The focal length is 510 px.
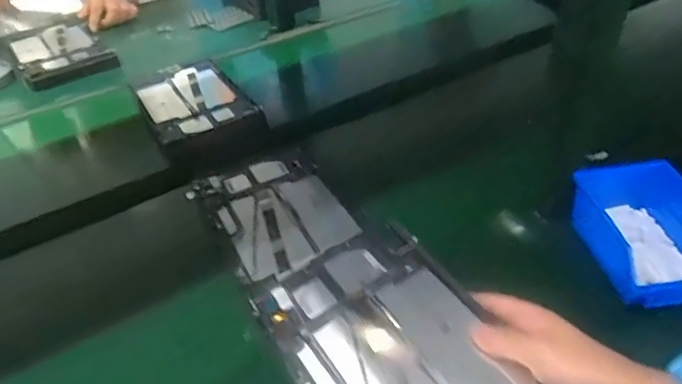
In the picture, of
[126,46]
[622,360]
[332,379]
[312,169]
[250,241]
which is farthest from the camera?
[126,46]

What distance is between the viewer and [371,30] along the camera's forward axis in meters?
1.785

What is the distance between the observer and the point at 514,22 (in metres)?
1.406

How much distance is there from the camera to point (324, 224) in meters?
0.592

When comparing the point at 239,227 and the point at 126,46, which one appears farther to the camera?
the point at 126,46

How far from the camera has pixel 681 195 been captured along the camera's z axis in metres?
0.515

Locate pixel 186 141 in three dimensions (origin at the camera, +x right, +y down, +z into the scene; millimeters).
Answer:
(-229, -75, 771)

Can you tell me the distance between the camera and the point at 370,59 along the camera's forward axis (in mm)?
1855

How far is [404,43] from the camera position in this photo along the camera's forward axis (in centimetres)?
176.9

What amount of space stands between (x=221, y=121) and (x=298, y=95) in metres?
0.401

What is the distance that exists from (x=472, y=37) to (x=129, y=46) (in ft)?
3.508

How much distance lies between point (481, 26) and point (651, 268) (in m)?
1.263

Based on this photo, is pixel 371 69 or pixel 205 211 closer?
pixel 205 211

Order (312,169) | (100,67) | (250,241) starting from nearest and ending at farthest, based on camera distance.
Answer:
1. (250,241)
2. (312,169)
3. (100,67)

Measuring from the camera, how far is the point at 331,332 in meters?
0.419

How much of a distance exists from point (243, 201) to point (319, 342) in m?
0.267

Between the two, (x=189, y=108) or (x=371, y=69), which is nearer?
(x=189, y=108)

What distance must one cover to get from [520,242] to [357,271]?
22.2 cm

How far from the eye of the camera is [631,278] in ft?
1.552

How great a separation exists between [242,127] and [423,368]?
504 millimetres

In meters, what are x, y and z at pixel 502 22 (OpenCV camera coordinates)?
(0.470, -0.490, 1.467)

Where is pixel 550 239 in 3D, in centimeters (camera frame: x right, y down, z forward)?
(23.4, 5.3, 56.7)

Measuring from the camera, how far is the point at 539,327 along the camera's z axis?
1.243 feet
